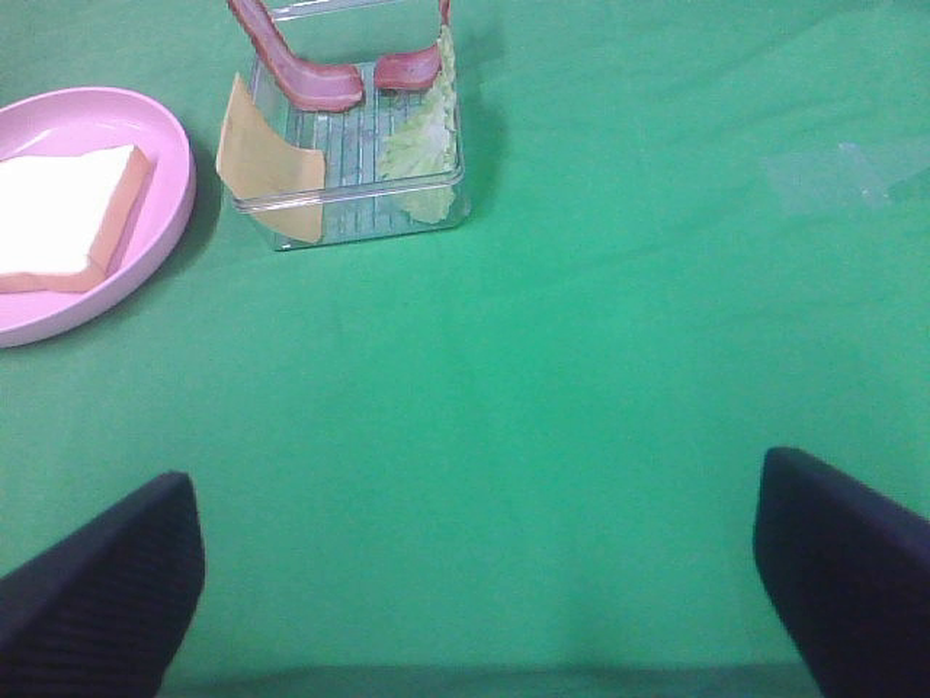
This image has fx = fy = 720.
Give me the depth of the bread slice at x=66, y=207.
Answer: 450 millimetres
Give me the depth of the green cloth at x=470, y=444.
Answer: 356 millimetres
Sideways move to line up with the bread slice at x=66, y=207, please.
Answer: 238 millimetres to the left
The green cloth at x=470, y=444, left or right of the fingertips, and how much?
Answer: 7 millimetres to the right
